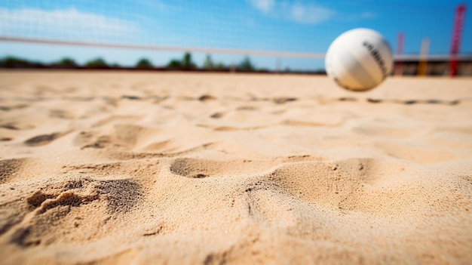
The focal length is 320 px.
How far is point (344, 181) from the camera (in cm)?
48.7
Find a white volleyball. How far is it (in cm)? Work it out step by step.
Location: (359, 60)
Endpoints: (325, 66), (391, 52)
Size in pixels = √((391 - 325)² + (66 - 52)²) = 67 px
Physical size ≈ 21.0 cm
Distance from the camera = focal length · physical size / size in pixels = 320 · 21.0 / 67 = 100.3 cm
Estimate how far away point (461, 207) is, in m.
0.408
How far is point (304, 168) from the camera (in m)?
0.503
